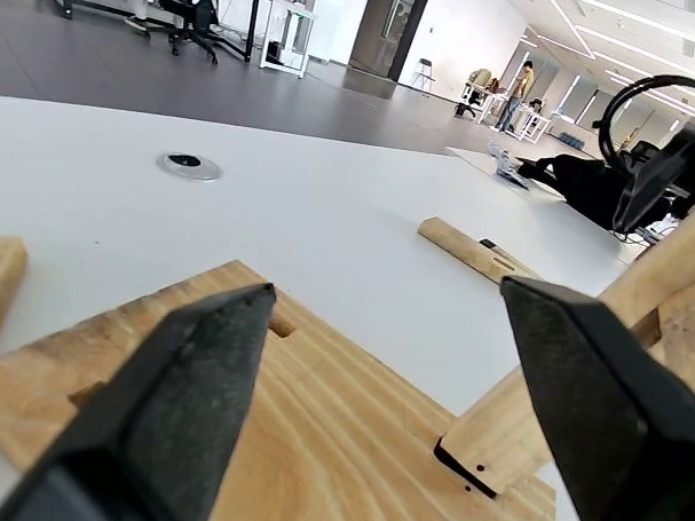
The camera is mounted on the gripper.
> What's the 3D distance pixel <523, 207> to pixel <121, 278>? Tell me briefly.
The real-world distance between pixel <523, 207> and pixel <121, 278> is approximately 802 millimeters.
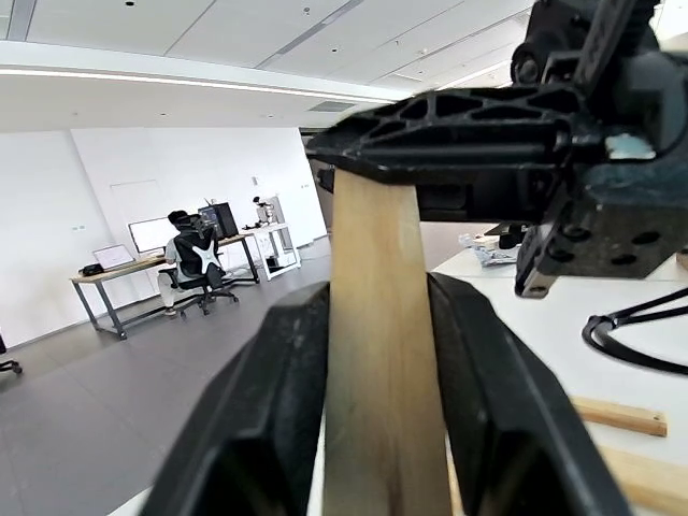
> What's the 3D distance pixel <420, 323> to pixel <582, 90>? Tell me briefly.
The real-world distance between pixel <420, 323> and pixel <582, 90> is approximately 86 millimeters.
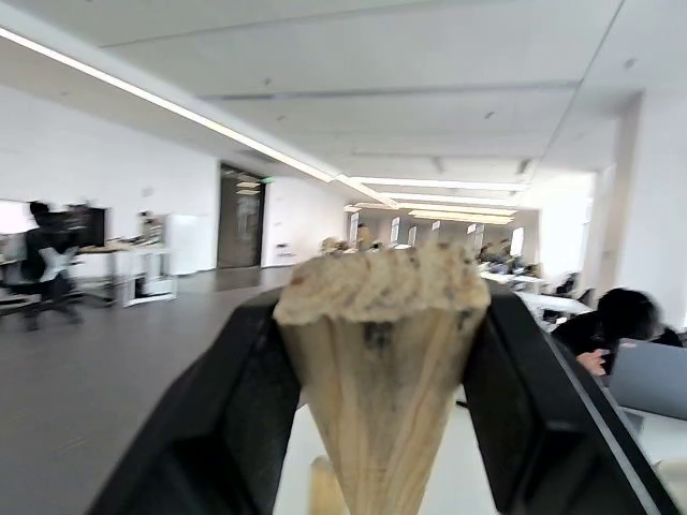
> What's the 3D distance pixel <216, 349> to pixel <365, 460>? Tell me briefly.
The real-world distance between pixel <216, 349> and pixel <365, 460> is approximately 54 millimeters.
